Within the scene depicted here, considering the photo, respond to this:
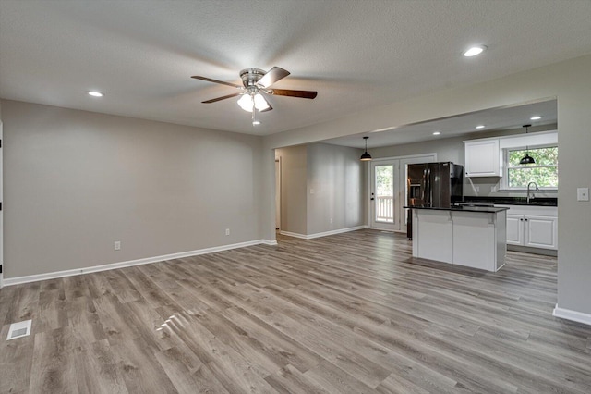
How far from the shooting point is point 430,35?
7.28 feet

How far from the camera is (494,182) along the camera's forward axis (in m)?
6.12

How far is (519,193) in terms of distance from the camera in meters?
5.85

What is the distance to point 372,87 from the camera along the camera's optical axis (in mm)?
3326

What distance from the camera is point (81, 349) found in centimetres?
225

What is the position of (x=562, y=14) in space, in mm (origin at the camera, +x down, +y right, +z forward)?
(-1255, 1840, 1950)

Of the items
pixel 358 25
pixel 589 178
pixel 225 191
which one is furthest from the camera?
pixel 225 191

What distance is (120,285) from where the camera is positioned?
12.2 ft

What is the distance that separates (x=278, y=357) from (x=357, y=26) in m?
2.53

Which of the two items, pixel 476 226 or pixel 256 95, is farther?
pixel 476 226

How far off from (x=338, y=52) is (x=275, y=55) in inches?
21.8

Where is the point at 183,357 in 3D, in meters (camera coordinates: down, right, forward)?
(1.20, -0.84, 2.13)

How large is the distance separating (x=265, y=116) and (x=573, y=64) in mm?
3643

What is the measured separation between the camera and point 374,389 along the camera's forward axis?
69.7 inches

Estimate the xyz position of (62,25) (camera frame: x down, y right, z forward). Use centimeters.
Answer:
(-125, -170, 207)

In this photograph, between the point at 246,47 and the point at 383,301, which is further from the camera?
the point at 383,301

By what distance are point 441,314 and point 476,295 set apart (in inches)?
31.9

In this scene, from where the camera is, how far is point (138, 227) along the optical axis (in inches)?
188

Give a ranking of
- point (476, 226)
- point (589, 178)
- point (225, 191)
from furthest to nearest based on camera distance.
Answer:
point (225, 191) → point (476, 226) → point (589, 178)

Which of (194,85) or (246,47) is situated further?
(194,85)

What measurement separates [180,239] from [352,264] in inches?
123

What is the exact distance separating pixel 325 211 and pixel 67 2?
6.30 metres

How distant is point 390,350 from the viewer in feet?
7.17
